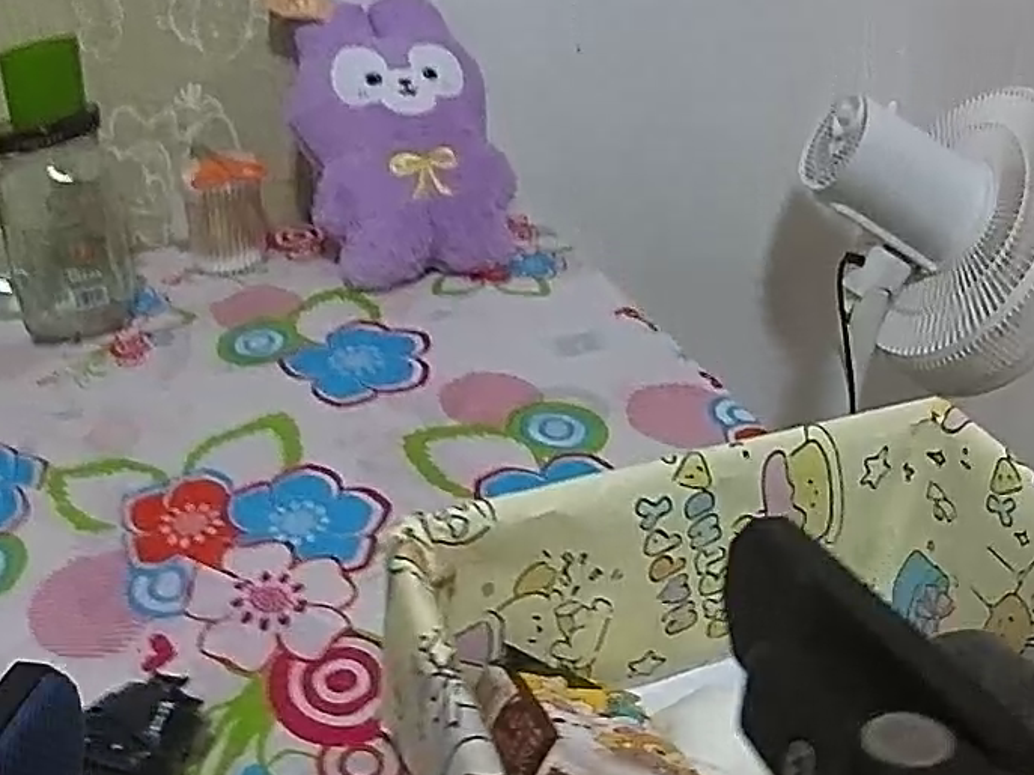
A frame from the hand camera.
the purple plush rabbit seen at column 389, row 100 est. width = 11.9cm
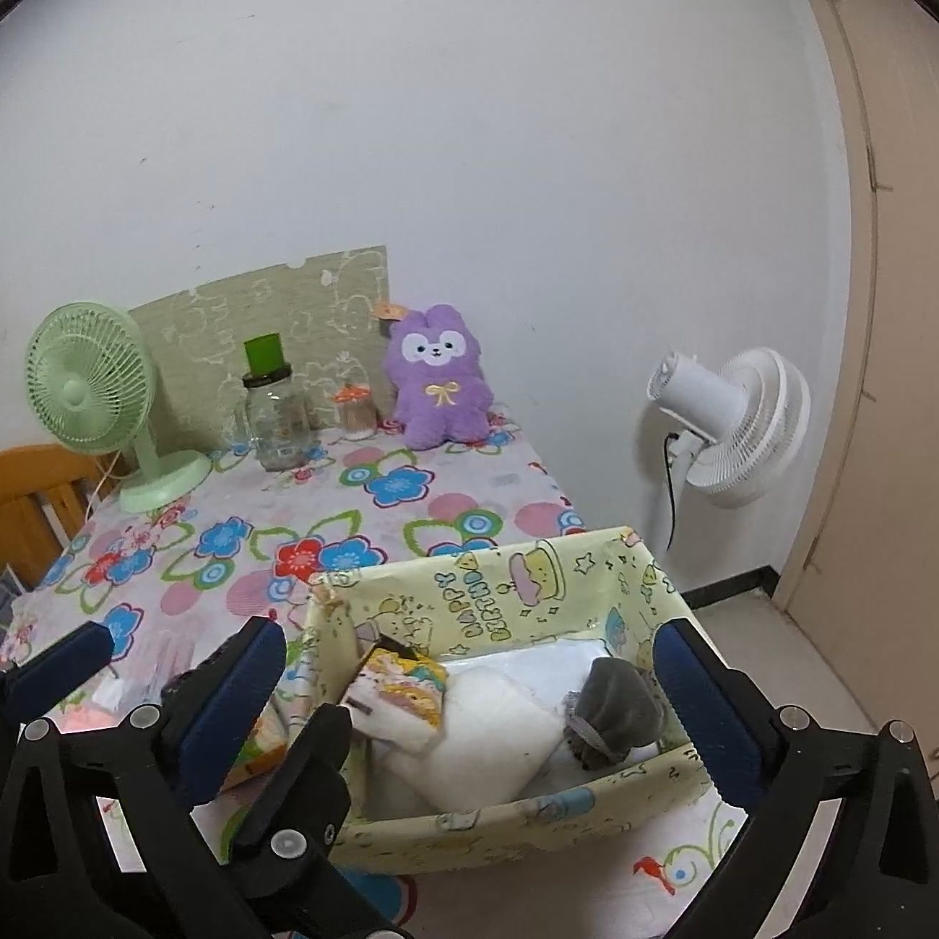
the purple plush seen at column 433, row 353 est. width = 11.9cm
